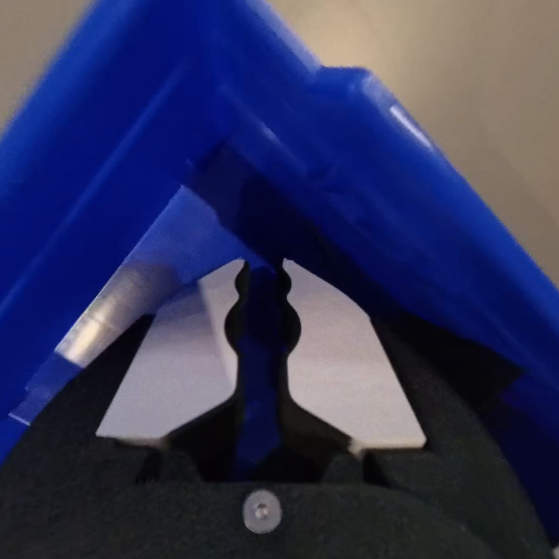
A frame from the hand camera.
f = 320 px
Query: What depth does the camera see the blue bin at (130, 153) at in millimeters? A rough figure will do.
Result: 84 millimeters
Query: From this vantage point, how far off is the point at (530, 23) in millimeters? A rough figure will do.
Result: 158 millimeters
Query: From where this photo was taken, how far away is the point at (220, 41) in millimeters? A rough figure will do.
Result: 74 millimeters
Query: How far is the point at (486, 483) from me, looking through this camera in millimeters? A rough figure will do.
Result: 58 millimeters
